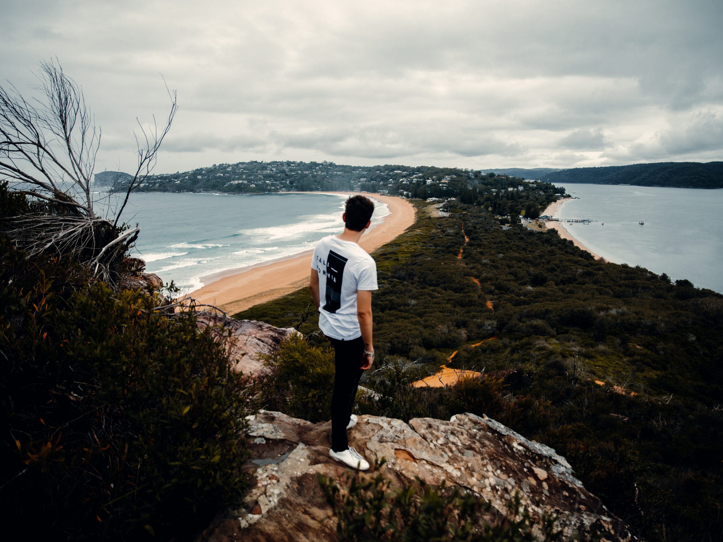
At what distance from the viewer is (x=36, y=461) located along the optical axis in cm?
178

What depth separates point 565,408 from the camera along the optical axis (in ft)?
24.4

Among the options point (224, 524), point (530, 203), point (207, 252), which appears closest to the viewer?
point (224, 524)

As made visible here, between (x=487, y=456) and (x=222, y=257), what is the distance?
35.8 meters

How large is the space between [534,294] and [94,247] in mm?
21846

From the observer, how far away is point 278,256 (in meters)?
36.4

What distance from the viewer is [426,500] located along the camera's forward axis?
1.61 meters

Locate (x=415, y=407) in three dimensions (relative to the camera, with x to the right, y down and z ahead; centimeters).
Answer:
(76, 194, 482)

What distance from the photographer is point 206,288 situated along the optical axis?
25.4 meters

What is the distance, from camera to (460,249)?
36.9 meters

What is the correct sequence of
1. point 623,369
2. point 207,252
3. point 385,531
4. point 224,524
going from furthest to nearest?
point 207,252 > point 623,369 > point 224,524 > point 385,531

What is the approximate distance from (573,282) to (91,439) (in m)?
27.8

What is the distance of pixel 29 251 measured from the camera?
3.57m

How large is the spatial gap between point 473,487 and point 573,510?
32.8 inches

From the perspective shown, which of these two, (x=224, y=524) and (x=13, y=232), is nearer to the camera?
(x=224, y=524)

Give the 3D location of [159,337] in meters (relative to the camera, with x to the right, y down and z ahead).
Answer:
(-1.52, 0.50, 2.56)

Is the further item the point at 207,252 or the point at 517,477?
the point at 207,252

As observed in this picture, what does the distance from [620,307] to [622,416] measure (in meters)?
11.6

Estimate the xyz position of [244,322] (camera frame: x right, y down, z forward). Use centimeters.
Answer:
(-282, 123, 823)

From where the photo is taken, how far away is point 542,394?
316 inches

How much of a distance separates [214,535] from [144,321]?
1549 mm

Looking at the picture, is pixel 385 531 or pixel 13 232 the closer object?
pixel 385 531

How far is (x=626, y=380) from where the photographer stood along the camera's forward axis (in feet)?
32.1
